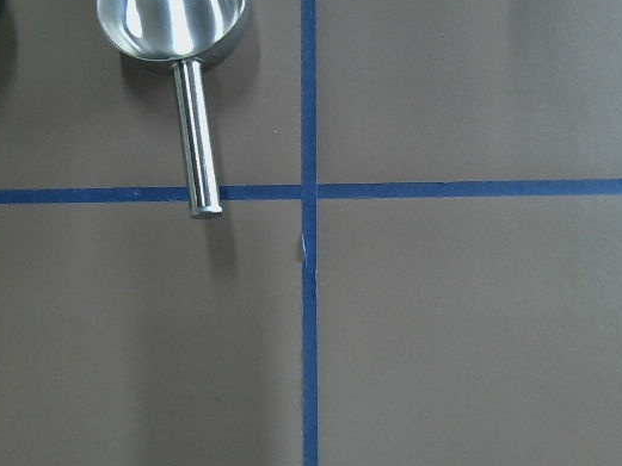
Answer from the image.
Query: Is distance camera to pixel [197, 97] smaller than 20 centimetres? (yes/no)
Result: No.
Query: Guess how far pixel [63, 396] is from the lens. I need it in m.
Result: It's about 0.374 metres away.
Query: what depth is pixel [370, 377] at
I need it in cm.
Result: Depth: 36.7 centimetres.
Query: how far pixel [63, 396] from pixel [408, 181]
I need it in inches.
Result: ~10.9 inches
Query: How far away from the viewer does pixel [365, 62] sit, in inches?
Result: I'd estimate 14.6 inches.
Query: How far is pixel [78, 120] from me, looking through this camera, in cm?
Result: Maybe 37.8 centimetres.
